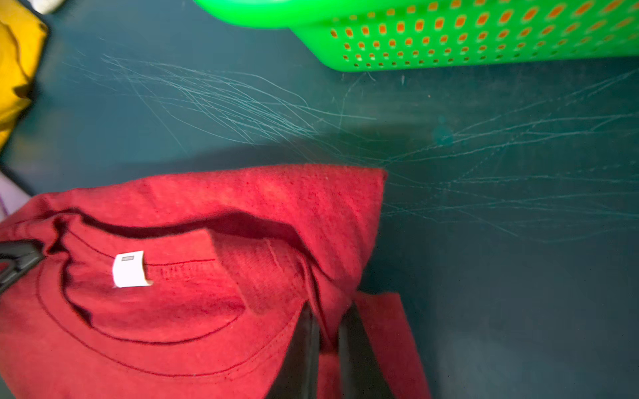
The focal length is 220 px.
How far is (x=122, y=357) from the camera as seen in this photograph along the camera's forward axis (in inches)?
5.89

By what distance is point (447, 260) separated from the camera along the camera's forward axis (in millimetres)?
131

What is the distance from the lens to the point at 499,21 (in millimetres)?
94

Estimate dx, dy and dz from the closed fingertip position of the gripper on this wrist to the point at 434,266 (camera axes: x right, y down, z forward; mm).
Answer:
(68, -10, 37)

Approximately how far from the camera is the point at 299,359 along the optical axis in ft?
0.224

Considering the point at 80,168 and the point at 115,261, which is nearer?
the point at 115,261

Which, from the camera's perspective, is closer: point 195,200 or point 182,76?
point 195,200

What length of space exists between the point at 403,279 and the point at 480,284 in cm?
4.0

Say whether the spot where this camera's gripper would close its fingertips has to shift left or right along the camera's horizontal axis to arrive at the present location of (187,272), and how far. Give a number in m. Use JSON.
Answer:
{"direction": "left", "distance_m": 0.080}

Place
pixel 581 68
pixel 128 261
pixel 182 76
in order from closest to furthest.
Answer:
pixel 581 68
pixel 128 261
pixel 182 76

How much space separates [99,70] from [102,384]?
28.5cm

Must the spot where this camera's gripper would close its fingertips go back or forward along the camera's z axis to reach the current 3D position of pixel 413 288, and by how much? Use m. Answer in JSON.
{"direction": "forward", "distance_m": 0.039}

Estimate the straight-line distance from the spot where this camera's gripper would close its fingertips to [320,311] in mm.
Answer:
6

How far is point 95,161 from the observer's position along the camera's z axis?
0.231m

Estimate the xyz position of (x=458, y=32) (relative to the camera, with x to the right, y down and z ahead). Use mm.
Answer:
(64, -69, 103)

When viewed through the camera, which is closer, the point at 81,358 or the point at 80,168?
the point at 81,358

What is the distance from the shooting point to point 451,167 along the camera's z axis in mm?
135

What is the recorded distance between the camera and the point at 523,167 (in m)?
0.125

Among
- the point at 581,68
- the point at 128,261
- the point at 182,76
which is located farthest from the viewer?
the point at 182,76

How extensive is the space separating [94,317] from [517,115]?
0.979 feet

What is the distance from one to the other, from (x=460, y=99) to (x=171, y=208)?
0.631 ft

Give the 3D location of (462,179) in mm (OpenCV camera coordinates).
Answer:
(86, -7, 133)

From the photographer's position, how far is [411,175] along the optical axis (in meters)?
0.142

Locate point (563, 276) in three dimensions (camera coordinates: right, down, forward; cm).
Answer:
(12.6, 4.1, 11.5)

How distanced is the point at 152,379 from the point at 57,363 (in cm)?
8.4

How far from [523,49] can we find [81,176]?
1.231 feet

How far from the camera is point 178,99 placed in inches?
8.19
